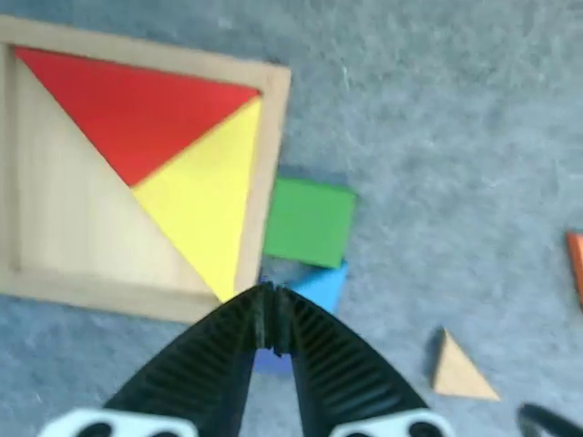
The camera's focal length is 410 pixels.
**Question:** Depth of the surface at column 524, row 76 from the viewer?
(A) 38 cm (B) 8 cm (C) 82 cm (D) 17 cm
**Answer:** D

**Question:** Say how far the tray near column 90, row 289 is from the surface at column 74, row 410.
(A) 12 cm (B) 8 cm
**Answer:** B

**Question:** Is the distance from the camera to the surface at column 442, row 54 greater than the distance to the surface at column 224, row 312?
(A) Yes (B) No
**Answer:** A

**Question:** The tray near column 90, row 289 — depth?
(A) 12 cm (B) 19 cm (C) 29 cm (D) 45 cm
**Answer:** B

